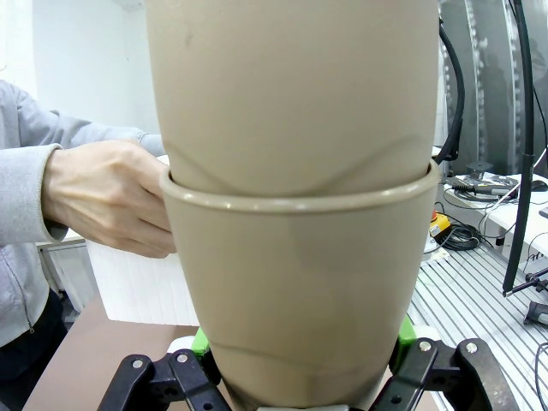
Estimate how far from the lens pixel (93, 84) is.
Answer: Roughly 2.14 m.
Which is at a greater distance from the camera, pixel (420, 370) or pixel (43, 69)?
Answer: Pixel (43, 69), I'd say.
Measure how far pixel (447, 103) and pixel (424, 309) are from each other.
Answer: They're about 4.09 m apart.
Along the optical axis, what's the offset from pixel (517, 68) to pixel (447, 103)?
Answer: My estimate is 1.40 m.
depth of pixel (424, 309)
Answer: Estimated at 0.65 m.
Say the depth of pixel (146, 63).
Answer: Estimated at 3.04 m.
